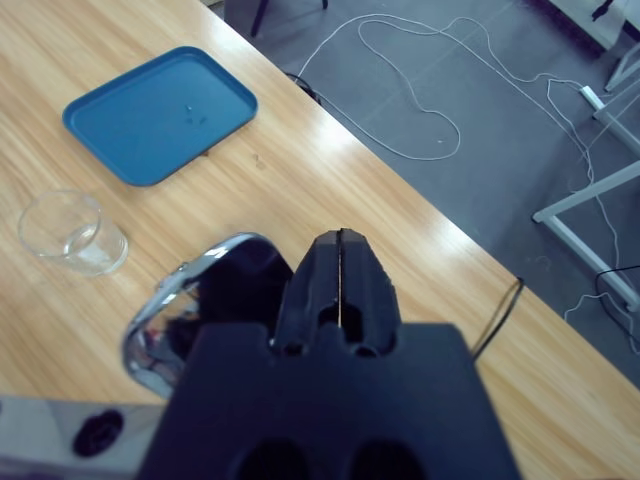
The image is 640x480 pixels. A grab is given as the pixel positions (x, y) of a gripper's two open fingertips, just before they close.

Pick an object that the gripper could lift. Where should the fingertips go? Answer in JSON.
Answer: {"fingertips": [[38, 265], [100, 198]]}

